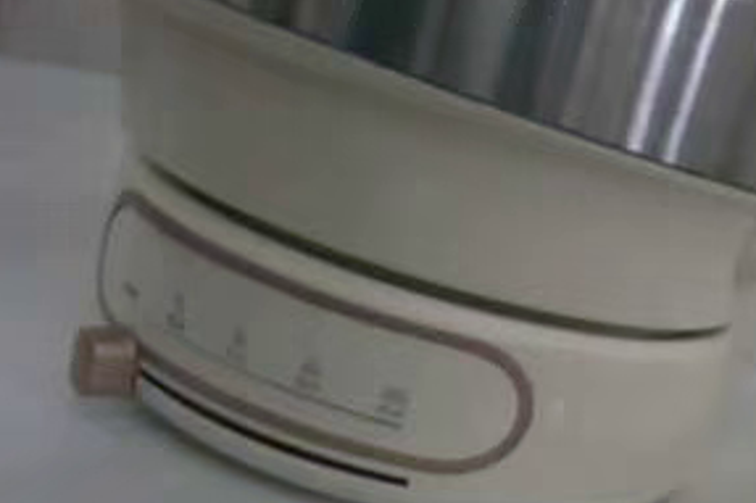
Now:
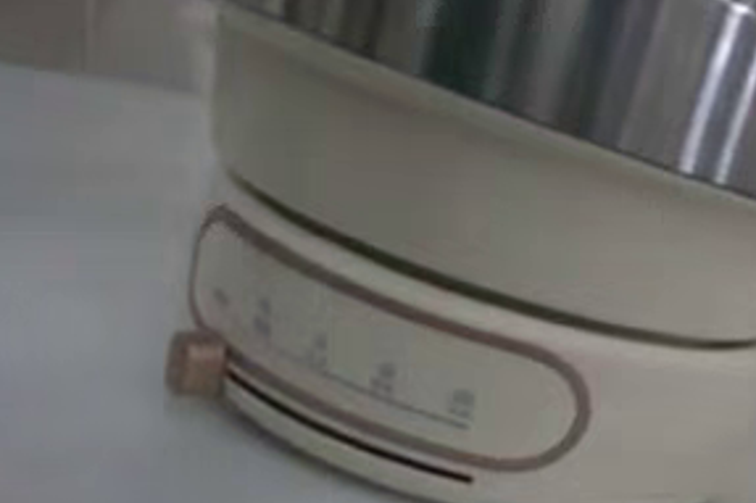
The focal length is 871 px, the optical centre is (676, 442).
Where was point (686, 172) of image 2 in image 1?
[634, 151]
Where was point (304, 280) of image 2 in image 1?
[221, 270]
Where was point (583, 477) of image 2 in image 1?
[528, 478]
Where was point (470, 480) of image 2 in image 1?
[405, 483]
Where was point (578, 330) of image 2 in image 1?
[519, 322]
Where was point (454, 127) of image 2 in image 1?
[380, 103]
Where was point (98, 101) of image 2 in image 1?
[10, 79]
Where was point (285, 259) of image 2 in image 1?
[201, 247]
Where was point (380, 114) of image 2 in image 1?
[299, 88]
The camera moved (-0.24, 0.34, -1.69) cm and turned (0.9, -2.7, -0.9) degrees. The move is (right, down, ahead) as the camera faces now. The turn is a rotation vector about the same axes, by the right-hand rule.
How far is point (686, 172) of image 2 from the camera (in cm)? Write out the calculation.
Same point in image 1: (634, 151)
Lens distortion: small
Corrected for the turn = (634, 151) rotated by (-0.9, 2.7, 0.9) degrees = (680, 166)
Parallax in x = 680 - 686 = -6 px, too small to triangulate
Estimated depth: about 29.7 cm
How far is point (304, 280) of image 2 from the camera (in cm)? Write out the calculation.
Same point in image 1: (221, 270)
Lens distortion: small
Corrected for the turn = (221, 270) rotated by (-0.9, 2.7, 0.9) degrees = (276, 281)
Parallax in x = 276 - 304 = -28 px
Pixels from centre = 276 - 676 = -400 px
Depth = (focal length * move right - pixels from centre * move ahead) / parallax = (871 * (-0.24) - (-400) * (-1.69)) / (-28) = (-209.04 - 676) / (-28) = -885.04 / (-28) = 31.6 cm
